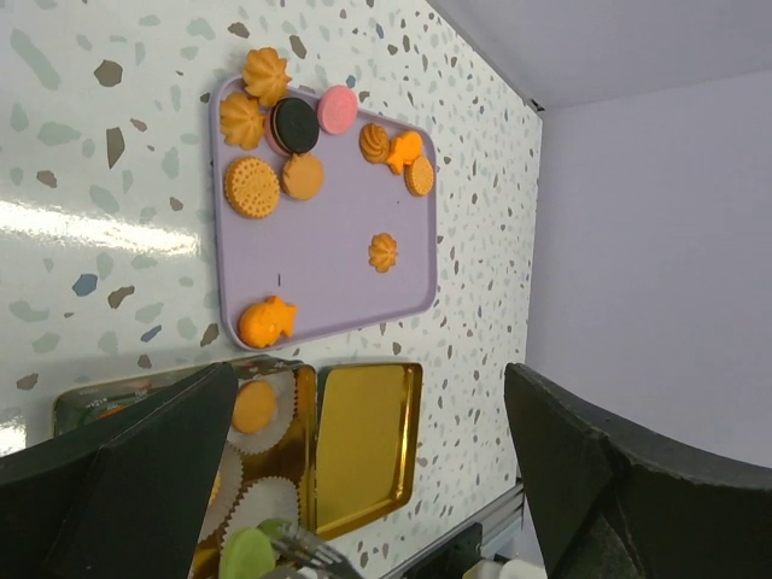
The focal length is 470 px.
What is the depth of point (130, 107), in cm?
30.8
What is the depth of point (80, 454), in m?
0.078
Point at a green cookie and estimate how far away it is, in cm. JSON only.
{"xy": [247, 559], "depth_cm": 35.1}
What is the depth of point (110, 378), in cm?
30.6
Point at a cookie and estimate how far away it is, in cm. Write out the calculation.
Pixel: (303, 177)
Edges: (302, 155), (302, 199)
Apparent span = 199 − 155 = 44 px
Physical span ≈ 3.8 cm
Depth = focal length × physical span ÷ apparent span = 470 × 3.8 ÷ 44 = 40.6 cm
